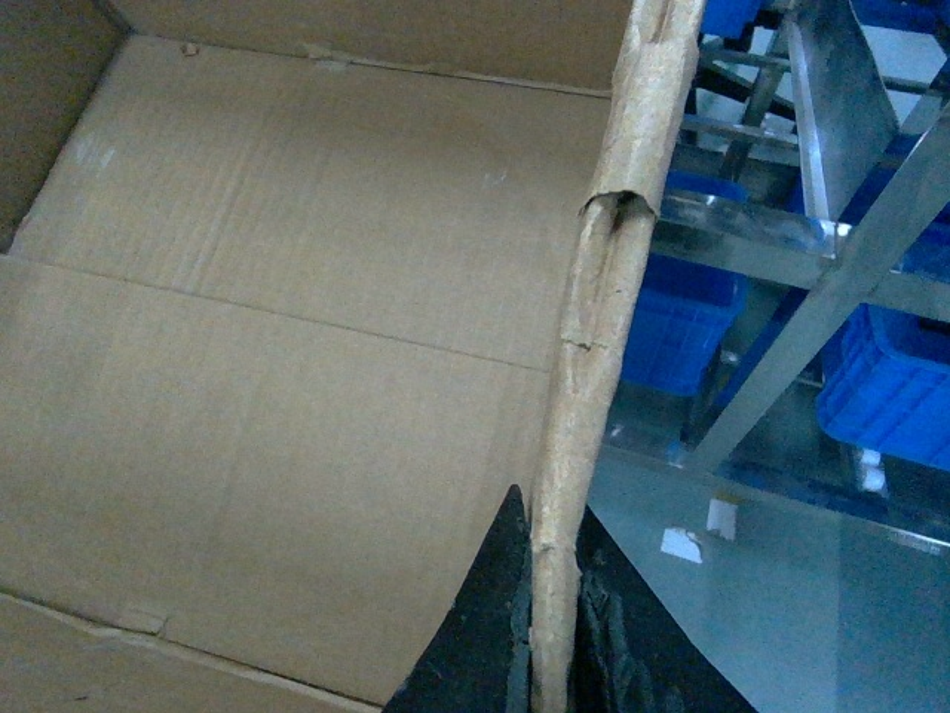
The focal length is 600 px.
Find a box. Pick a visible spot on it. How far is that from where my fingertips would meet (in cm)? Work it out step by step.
Where the fingertips would meet: pixel (538, 507), depth ≈ 10.1 cm
Box: pixel (297, 297), depth ≈ 28.4 cm
Ahead = object depth - fingertip depth = 28.4 - 10.1 = 18.3 cm
Right of the fingertips ≈ -9.8 cm
Down from the fingertips ≈ -5.9 cm
Straight-line distance = sqrt(ahead^2 + right^2 + down^2) = sqrt(18.3^2 + (-9.8)^2 + (-5.9)^2) = 21.6 cm
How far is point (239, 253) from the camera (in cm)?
29.4
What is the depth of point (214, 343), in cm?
28.0
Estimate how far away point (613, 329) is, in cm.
8.0
